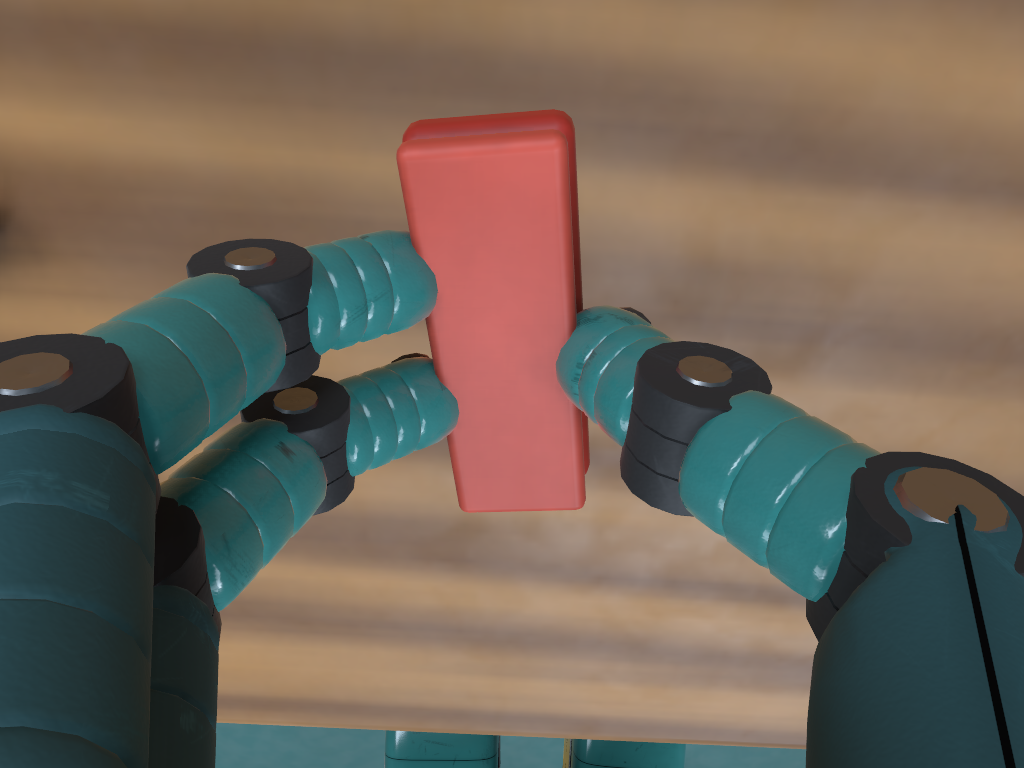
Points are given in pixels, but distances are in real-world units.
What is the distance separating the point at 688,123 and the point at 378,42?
78 mm

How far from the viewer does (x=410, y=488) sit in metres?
0.252

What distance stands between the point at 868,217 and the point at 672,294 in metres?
0.055

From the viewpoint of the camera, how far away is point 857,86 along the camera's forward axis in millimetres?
185

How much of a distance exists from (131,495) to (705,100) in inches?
6.50

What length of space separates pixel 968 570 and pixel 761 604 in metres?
0.224

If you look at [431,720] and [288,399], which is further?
[431,720]

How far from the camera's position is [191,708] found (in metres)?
0.074

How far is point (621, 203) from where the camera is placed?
0.200 meters

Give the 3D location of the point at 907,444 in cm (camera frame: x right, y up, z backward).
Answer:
(12.6, -1.9, -24.2)

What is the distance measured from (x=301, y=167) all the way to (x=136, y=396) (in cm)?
13.2

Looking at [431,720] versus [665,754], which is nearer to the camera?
[431,720]

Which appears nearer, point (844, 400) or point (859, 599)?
point (859, 599)

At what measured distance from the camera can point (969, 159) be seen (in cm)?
19.4

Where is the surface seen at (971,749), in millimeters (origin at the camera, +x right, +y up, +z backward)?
(34, -27, -56)

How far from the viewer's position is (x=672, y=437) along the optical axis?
0.330 feet

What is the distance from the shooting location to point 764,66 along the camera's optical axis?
18.2 centimetres

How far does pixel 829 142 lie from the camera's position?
0.192m

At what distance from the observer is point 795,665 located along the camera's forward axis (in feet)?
0.982

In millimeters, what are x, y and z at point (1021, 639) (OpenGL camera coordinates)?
(44, -22, -66)

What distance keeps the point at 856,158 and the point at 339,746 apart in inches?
73.79

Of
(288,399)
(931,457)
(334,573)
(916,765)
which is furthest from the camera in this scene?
(334,573)

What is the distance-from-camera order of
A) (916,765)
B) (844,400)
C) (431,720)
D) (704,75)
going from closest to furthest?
1. (916,765)
2. (704,75)
3. (844,400)
4. (431,720)
